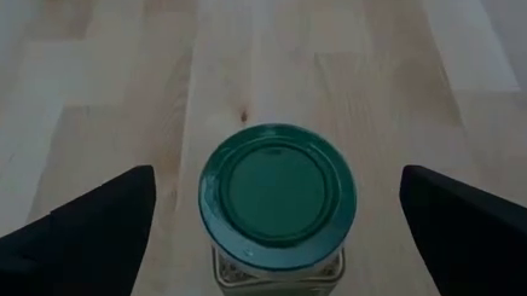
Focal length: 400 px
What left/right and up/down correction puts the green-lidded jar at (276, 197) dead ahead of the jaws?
left: 1 mm / down: 3 mm
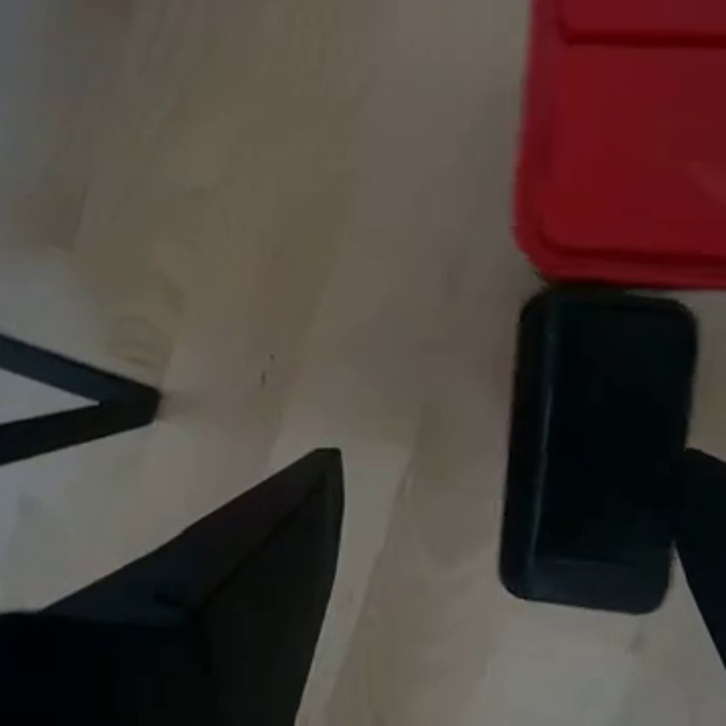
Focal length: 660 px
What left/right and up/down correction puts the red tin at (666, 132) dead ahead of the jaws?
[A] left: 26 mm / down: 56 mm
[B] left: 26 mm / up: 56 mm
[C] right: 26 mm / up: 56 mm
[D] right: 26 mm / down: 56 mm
[C]
